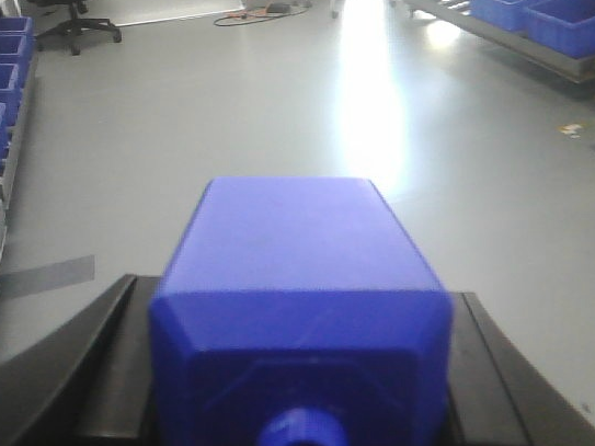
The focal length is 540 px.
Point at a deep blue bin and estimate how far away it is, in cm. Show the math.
Location: (301, 313)
Opposite edges: (150, 334), (449, 334)
Size in pixels = 449 − 150 = 299 px
Physical size ≈ 4.2 cm
Depth = focal length × physical size ÷ size in pixels = 540 × 4.2 ÷ 299 = 7.6 cm
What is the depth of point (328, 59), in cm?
327.4
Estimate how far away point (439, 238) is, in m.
1.747
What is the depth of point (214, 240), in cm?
9.4
